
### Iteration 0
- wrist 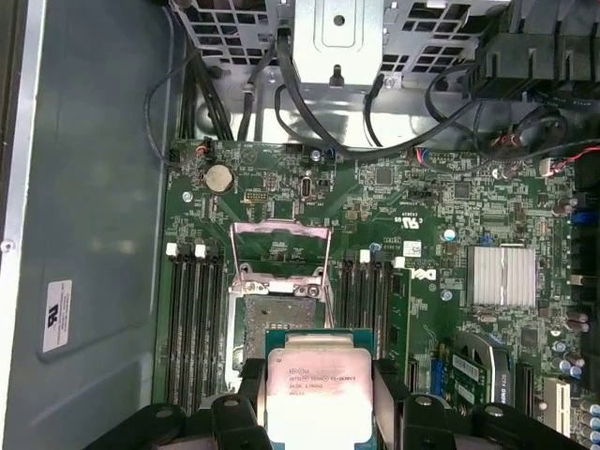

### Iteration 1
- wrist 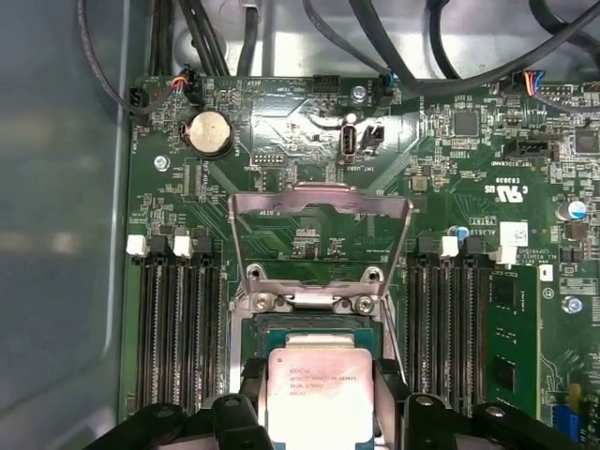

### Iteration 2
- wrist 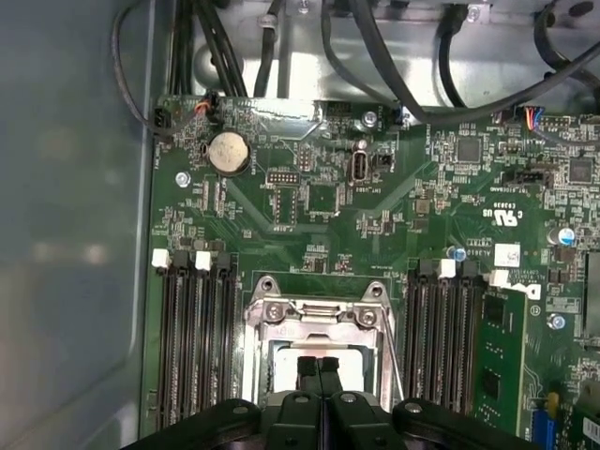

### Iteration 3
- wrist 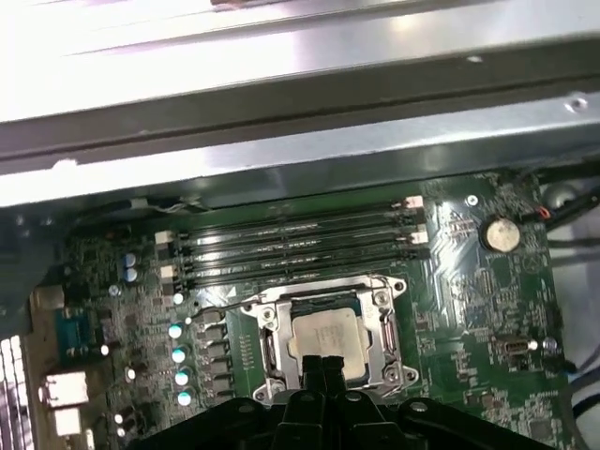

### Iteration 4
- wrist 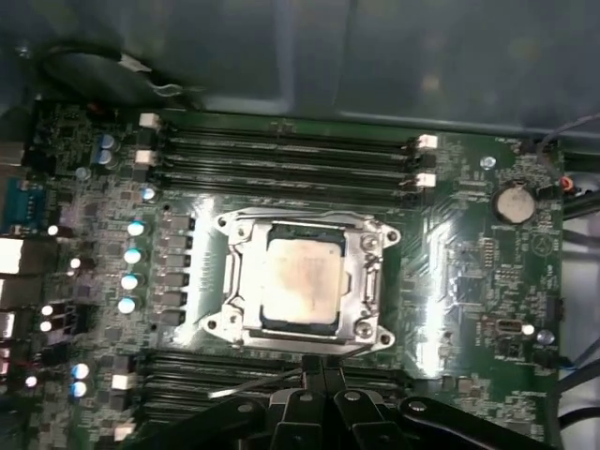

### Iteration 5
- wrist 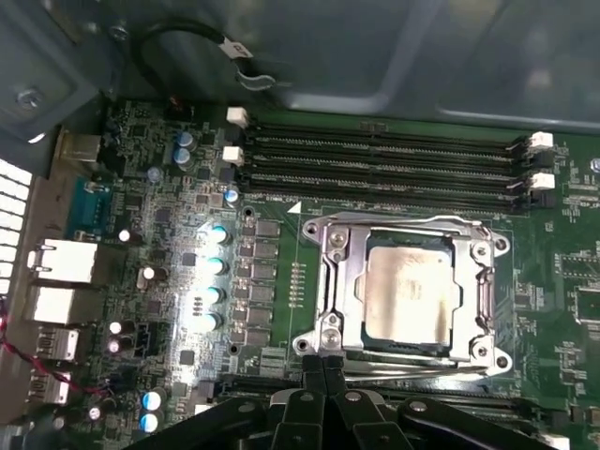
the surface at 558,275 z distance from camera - 18.1 centimeters
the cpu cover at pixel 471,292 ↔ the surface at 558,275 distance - 4.8 centimeters
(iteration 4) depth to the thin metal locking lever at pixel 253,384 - 19.4 centimeters
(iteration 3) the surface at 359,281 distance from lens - 22.8 centimeters
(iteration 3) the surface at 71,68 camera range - 25.8 centimeters
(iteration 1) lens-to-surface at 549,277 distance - 17.3 centimeters
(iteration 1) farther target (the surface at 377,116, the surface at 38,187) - the surface at 377,116
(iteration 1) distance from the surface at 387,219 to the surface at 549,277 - 8.0 centimeters
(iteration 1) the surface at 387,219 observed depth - 17.7 centimeters
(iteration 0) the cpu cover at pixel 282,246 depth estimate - 27.5 centimeters
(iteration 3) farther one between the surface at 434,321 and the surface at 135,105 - the surface at 434,321
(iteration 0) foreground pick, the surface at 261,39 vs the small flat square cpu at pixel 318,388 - the small flat square cpu at pixel 318,388
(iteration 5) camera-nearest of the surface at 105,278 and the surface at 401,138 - the surface at 105,278
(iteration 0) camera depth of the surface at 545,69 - 20.4 centimeters
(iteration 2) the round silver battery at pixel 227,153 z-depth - 18.6 centimeters
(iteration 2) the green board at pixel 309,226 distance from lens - 19.1 centimeters
